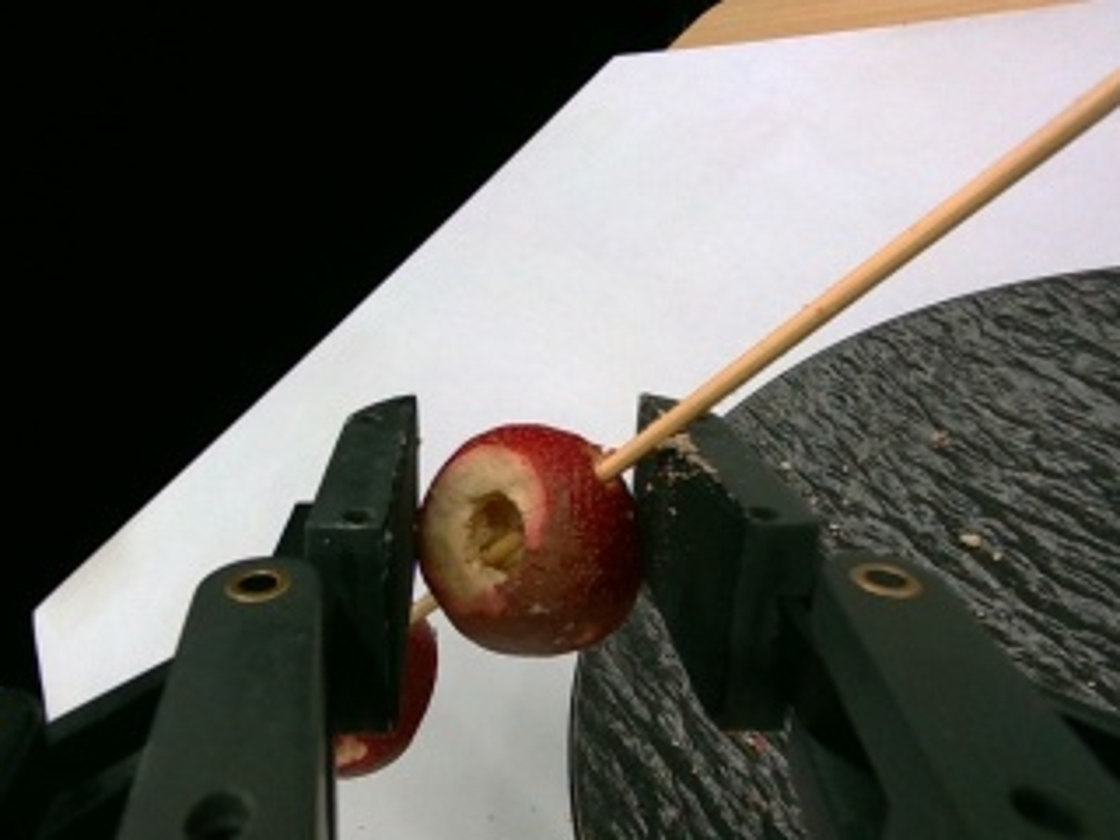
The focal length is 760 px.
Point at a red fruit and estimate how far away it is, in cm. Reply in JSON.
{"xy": [526, 533], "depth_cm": 8.4}
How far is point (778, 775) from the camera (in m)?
0.161
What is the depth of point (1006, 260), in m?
0.230
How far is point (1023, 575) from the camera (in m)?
0.161
